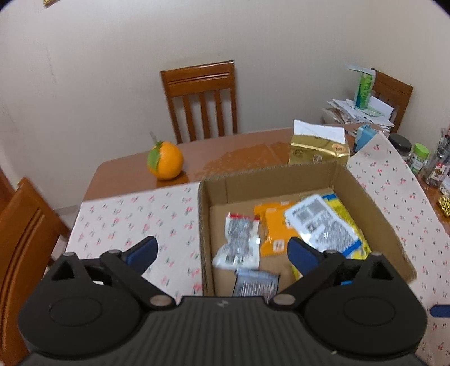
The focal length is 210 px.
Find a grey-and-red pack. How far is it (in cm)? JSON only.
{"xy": [239, 241], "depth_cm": 27.9}
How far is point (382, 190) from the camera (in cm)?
36.2
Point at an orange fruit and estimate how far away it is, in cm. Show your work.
Location: (166, 158)
Opposite edges: (163, 180), (167, 141)
Size in the image = sqrt((167 - 163)^2 + (180 - 141)^2) = 39 px
Physical size ≈ 8.4 cm
Depth = focal length * physical size / size in the image = 210 * 8.4 / 39 = 45.2 cm
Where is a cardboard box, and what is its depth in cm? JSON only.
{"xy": [357, 191], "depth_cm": 28.7}
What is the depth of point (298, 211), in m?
0.294
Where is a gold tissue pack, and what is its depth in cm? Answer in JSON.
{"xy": [319, 149], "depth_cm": 39.3}
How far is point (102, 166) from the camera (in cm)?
53.4
